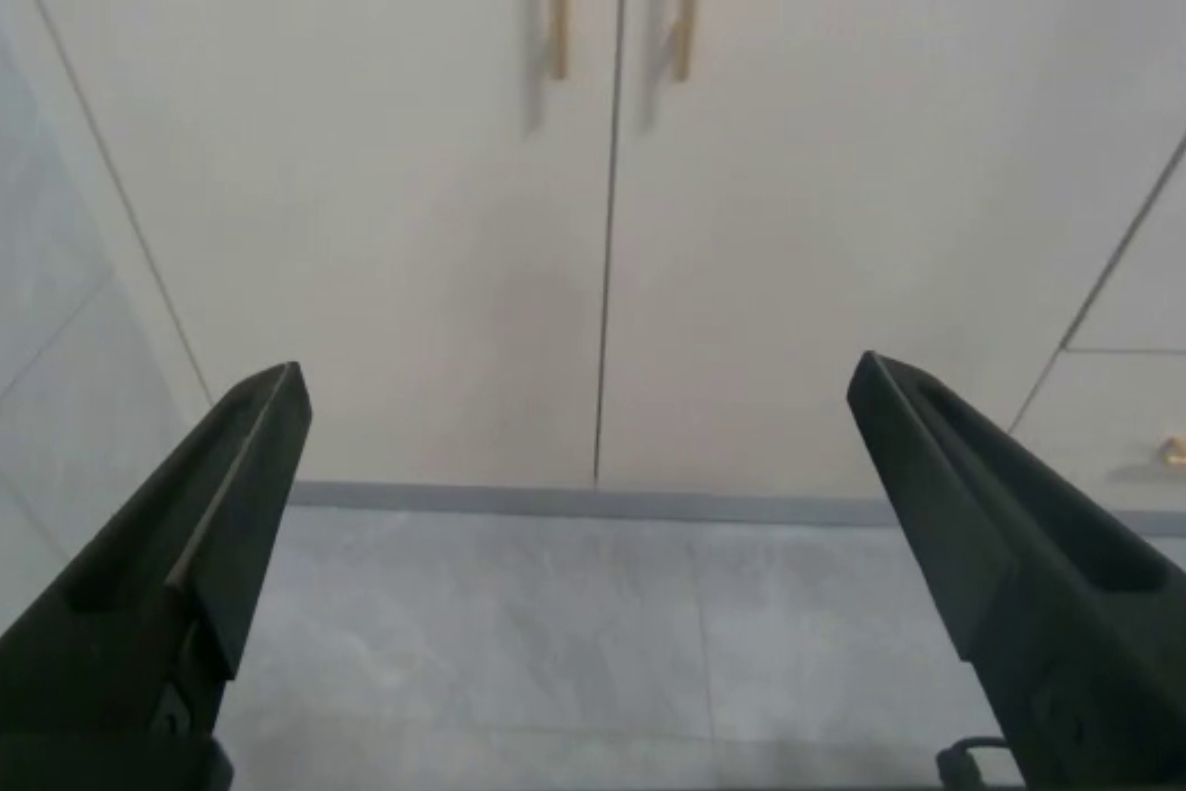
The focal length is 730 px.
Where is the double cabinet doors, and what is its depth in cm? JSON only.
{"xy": [597, 227], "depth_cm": 58.6}
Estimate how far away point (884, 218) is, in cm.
56.8
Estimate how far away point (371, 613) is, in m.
0.810
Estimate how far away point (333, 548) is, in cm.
86.5
